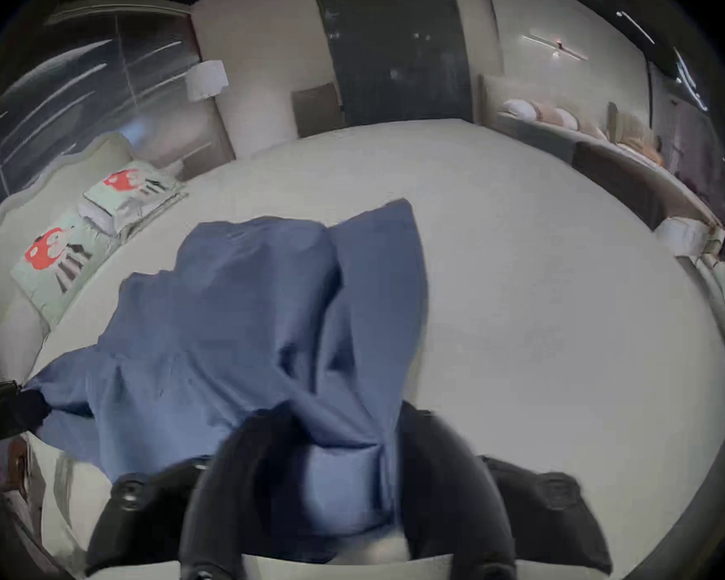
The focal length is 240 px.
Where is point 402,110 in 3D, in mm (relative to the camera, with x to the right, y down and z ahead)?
(461, -1959, 2074)

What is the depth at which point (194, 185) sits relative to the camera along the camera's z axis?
0.803 m

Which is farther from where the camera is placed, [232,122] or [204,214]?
[232,122]

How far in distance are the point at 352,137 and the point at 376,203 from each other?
581 millimetres

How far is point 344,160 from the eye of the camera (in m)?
0.456

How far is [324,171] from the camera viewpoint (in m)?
0.410

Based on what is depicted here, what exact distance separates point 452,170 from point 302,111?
1770 millimetres

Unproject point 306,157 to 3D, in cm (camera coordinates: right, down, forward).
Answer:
(-14.7, -36.0, 56.1)

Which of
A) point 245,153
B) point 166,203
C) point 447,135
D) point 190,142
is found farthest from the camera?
point 245,153

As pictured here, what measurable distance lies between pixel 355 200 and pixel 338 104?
5.807 ft

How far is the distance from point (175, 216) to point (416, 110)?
2615mm

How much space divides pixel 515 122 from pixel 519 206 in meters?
2.281

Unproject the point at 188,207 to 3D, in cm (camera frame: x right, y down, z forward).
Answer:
(-48.4, -23.9, 51.8)

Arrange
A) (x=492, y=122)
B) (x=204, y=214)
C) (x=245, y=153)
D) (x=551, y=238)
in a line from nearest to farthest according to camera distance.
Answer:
(x=551, y=238), (x=204, y=214), (x=492, y=122), (x=245, y=153)

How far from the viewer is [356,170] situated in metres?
0.384

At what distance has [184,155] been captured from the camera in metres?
1.467

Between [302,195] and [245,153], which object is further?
[245,153]

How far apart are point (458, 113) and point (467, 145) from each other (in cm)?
245.7

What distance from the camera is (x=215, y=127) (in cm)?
182.7

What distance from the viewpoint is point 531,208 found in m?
0.226

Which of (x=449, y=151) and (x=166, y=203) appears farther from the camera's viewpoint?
(x=166, y=203)

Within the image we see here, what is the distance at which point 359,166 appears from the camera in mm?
395

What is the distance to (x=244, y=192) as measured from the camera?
438mm
